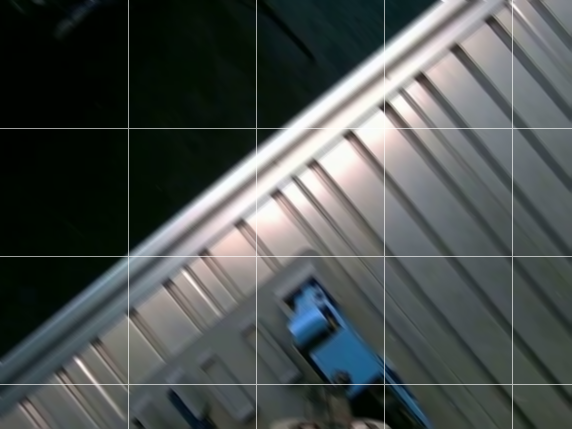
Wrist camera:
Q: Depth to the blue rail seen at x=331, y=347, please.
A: 0.186 m
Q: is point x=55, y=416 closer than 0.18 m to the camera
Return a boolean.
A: false
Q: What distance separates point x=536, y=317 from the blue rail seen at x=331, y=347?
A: 0.236 m
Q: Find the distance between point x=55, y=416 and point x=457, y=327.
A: 0.346 m
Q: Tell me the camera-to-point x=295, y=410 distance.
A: 0.317 m
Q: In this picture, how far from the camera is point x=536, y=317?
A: 0.326 m
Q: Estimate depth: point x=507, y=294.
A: 0.327 m
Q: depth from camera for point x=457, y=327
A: 0.327 m
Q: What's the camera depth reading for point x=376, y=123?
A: 0.339 m
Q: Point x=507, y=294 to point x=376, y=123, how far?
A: 0.182 m
